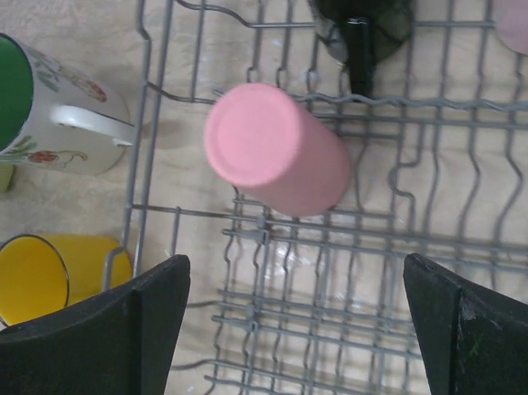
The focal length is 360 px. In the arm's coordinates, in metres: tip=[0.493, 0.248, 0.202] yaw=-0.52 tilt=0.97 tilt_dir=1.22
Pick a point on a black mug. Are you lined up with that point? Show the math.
Black mug: pixel (360, 32)
Spot straight below the gripper: (347, 253)
Gap right in the picture ~ 0.022 m
Gap up in the picture ~ 0.154 m
Picture right, in the arm's axes = (cos(yaw), sin(yaw)) = (cos(-0.52), sin(-0.52)) = (0.868, -0.497)
Picture up, in the arm's axes = (-sin(yaw), cos(yaw)) = (0.497, 0.868)
Move = gap right * picture right + gap up * picture up = 0.022 * (0.868, -0.497) + 0.154 * (0.497, 0.868) = (0.096, 0.123) m
Target = tip + move = (0.493, 0.248) + (0.096, 0.123) = (0.589, 0.371) m
Length of the move = sqrt(0.096**2 + 0.123**2) = 0.156 m
Lined up (within 0.02 m)? 0.156 >= 0.02, so no
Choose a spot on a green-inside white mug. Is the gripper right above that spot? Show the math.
Green-inside white mug: pixel (64, 121)
Spot straight below the gripper: (347, 253)
Gap right in the picture ~ -0.214 m
Gap up in the picture ~ 0.109 m
Picture right, in the arm's axes = (cos(yaw), sin(yaw)) = (cos(-0.52), sin(-0.52)) = (0.868, -0.497)
Picture up, in the arm's axes = (-sin(yaw), cos(yaw)) = (0.497, 0.868)
Move = gap right * picture right + gap up * picture up = -0.214 * (0.868, -0.497) + 0.109 * (0.497, 0.868) = (-0.132, 0.201) m
Target = tip + move = (0.493, 0.248) + (-0.132, 0.201) = (0.361, 0.449) m
Length of the move = sqrt((-0.132)**2 + 0.201**2) = 0.240 m
Lined up (within 0.02 m)? 0.240 >= 0.02, so no
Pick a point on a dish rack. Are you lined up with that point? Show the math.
Dish rack: pixel (479, 142)
Spot straight below the gripper: (347, 253)
Gap right in the picture ~ 0.113 m
Gap up in the picture ~ 0.093 m
Picture right, in the arm's axes = (cos(yaw), sin(yaw)) = (cos(-0.52), sin(-0.52)) = (0.868, -0.497)
Picture up, in the arm's axes = (-sin(yaw), cos(yaw)) = (0.497, 0.868)
Move = gap right * picture right + gap up * picture up = 0.113 * (0.868, -0.497) + 0.093 * (0.497, 0.868) = (0.144, 0.025) m
Target = tip + move = (0.493, 0.248) + (0.144, 0.025) = (0.637, 0.273) m
Length of the move = sqrt(0.144**2 + 0.025**2) = 0.146 m
Lined up (within 0.02 m)? 0.146 >= 0.02, so no
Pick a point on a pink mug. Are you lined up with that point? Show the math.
Pink mug: pixel (267, 145)
Spot straight below the gripper: (347, 253)
Gap right in the picture ~ -0.027 m
Gap up in the picture ~ 0.063 m
Picture right, in the arm's axes = (cos(yaw), sin(yaw)) = (cos(-0.52), sin(-0.52)) = (0.868, -0.497)
Picture up, in the arm's axes = (-sin(yaw), cos(yaw)) = (0.497, 0.868)
Move = gap right * picture right + gap up * picture up = -0.027 * (0.868, -0.497) + 0.063 * (0.497, 0.868) = (0.008, 0.068) m
Target = tip + move = (0.493, 0.248) + (0.008, 0.068) = (0.501, 0.316) m
Length of the move = sqrt(0.008**2 + 0.068**2) = 0.068 m
Lined up (within 0.02 m)? 0.068 >= 0.02, so no
